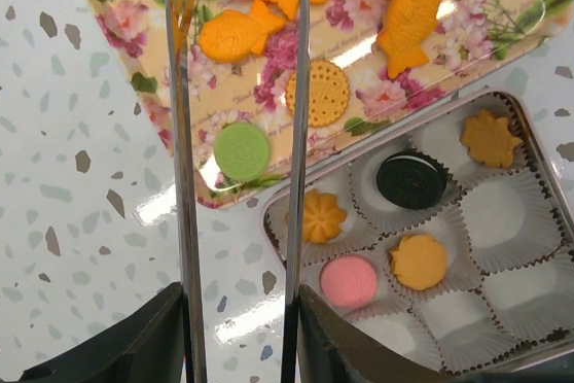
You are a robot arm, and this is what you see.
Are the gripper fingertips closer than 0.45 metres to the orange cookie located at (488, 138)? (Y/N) Y
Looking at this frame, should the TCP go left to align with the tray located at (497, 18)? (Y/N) N
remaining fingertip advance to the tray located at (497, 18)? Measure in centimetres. 21.3
